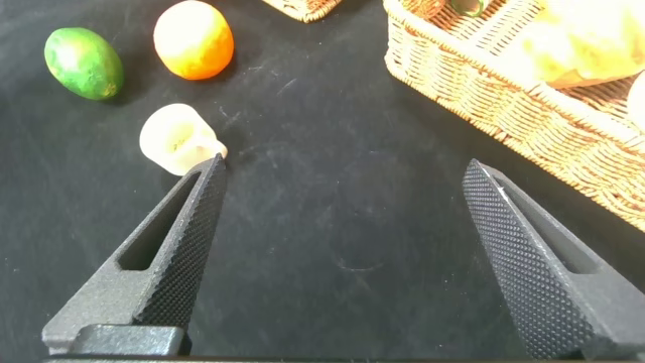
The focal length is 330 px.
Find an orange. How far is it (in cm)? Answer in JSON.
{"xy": [194, 35], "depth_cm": 29.9}
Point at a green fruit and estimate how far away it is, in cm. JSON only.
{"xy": [82, 58], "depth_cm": 31.5}
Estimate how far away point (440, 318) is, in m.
0.220
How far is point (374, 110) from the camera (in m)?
0.286
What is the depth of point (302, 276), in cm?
24.8
